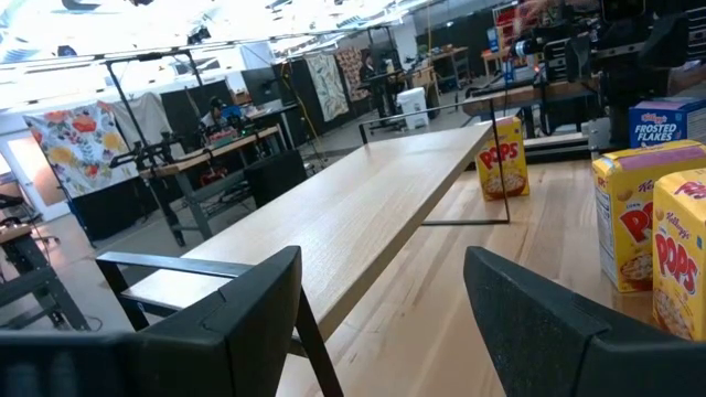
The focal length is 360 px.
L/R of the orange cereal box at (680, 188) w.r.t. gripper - Right
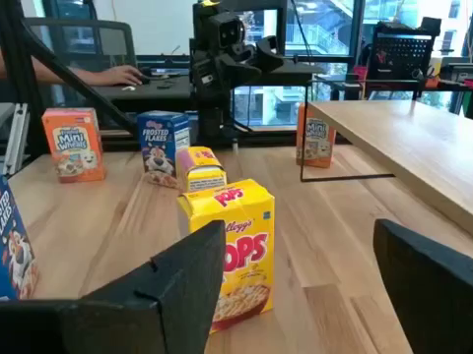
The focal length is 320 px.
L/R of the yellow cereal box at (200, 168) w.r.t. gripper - Left
